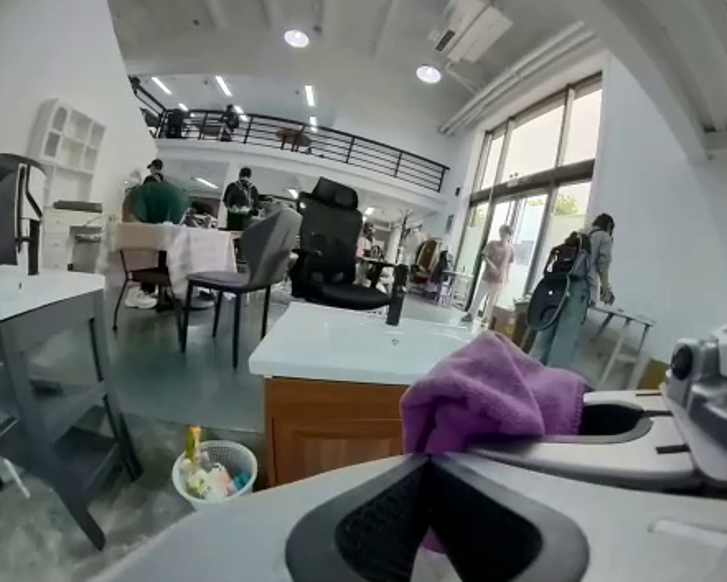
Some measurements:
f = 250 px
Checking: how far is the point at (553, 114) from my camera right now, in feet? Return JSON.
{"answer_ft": 10.5}
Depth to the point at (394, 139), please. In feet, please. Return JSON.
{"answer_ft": 19.8}
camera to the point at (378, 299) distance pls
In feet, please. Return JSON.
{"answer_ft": 4.9}
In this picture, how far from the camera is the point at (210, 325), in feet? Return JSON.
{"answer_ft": 5.9}
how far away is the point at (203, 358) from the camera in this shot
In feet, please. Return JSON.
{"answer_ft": 4.2}
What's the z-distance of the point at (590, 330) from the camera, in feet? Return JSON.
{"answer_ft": 5.6}
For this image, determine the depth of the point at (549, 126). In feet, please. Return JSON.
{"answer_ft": 10.7}
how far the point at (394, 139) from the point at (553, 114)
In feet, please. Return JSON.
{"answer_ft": 12.3}
